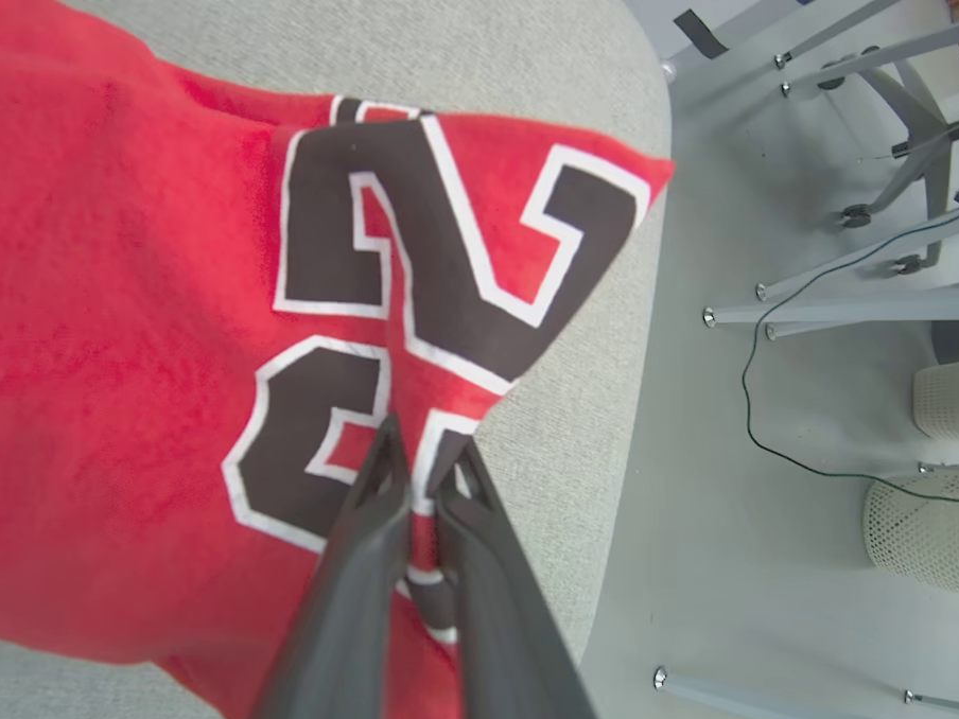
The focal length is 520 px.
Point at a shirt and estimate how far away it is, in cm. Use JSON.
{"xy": [46, 319], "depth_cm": 11.9}
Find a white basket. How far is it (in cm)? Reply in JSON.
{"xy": [930, 525], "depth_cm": 114.4}
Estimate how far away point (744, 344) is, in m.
1.137
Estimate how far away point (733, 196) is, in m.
1.177
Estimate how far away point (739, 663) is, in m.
1.021
